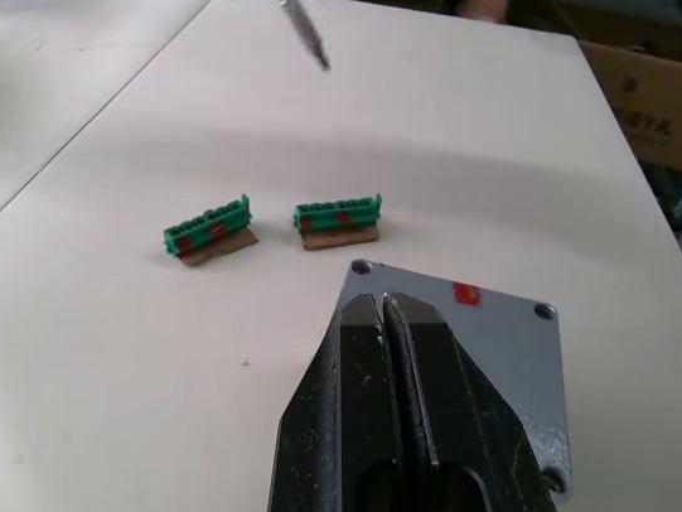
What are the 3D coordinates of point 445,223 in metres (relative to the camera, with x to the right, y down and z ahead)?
(0.061, -0.019, 0.294)

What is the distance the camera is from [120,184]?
288mm

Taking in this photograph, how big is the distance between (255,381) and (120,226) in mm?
121

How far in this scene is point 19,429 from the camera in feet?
0.594

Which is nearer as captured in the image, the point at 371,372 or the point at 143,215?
the point at 371,372

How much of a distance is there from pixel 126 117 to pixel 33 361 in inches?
7.66

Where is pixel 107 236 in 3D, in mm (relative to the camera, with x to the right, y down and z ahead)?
(-122, -10, 257)

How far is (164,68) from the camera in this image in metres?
0.392

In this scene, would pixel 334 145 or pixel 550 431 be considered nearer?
pixel 550 431

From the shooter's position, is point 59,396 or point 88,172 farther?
point 88,172

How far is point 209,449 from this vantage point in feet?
0.600

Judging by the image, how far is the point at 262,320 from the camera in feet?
0.754

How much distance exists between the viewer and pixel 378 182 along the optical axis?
315 mm

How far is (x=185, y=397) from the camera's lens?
19.7 centimetres

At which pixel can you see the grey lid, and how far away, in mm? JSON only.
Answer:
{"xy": [502, 348], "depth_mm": 166}

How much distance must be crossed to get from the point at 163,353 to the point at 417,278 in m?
0.113

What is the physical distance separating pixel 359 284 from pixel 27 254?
17.7 cm

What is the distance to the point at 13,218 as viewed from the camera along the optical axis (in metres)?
0.260
